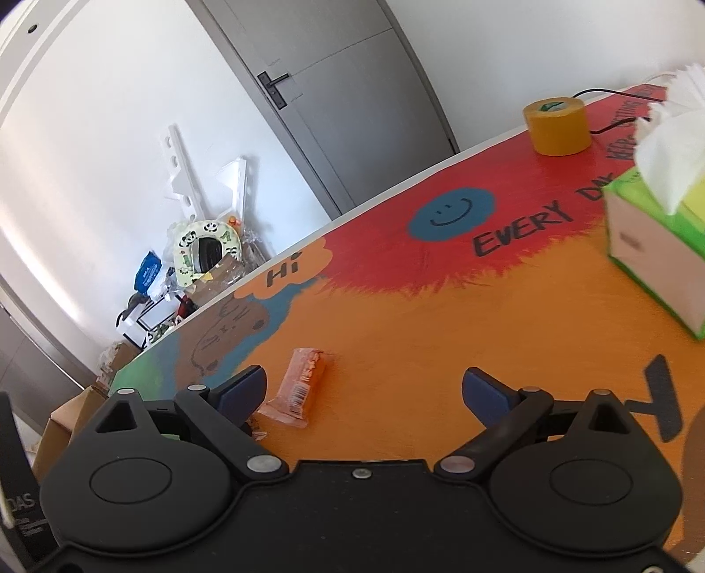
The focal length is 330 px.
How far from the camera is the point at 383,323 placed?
0.256 m

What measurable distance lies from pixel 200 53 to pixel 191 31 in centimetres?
15.7

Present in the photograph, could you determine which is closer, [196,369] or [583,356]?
[583,356]

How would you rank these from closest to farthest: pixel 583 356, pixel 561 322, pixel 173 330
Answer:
pixel 583 356
pixel 561 322
pixel 173 330

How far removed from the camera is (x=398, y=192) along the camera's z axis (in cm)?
41.3

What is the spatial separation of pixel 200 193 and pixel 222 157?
0.796ft

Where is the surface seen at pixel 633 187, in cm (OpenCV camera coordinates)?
(15.1, -5.7, 13.0)

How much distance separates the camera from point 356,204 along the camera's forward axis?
6.160ft

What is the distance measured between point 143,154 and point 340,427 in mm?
1936

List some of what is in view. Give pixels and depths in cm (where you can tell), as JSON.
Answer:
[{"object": "yellow tape roll", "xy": [557, 125], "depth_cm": 27.8}, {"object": "green tissue box", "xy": [652, 247]}]

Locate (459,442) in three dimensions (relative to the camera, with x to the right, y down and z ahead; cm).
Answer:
(5.2, 8.2, 15.8)

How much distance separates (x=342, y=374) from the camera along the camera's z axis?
0.238m

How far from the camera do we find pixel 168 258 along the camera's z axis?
4.919ft

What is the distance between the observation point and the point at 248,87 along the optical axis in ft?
4.566

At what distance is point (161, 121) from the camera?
137.0 centimetres

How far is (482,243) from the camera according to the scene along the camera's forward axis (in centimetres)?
26.4

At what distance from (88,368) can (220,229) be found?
1.975 m

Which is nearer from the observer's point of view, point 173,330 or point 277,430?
point 277,430
